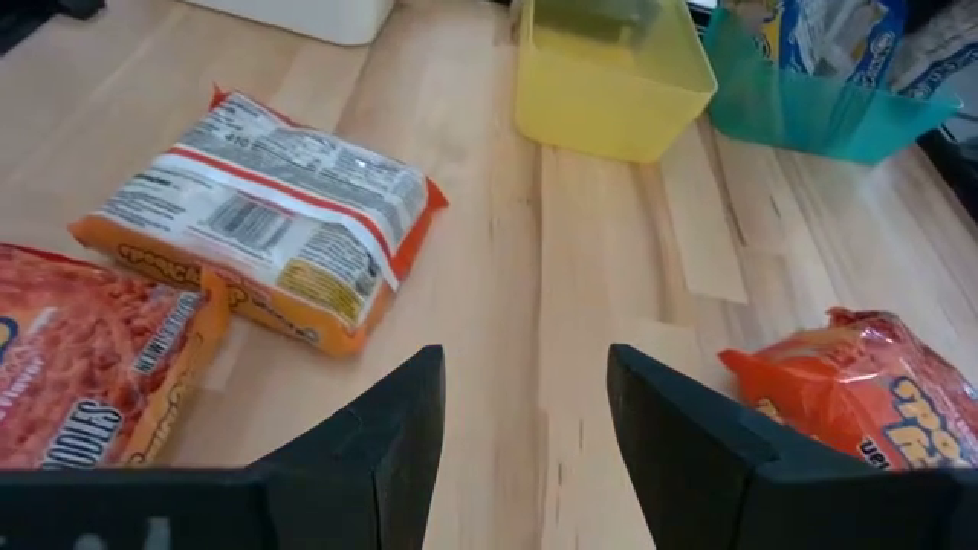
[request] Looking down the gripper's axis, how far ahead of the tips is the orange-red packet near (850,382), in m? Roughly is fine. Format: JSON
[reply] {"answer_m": 0.10}
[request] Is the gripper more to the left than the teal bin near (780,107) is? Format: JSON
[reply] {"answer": true}
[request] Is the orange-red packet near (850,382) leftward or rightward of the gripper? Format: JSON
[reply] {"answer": "right"}
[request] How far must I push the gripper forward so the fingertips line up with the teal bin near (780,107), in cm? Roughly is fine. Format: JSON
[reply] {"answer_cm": 32}
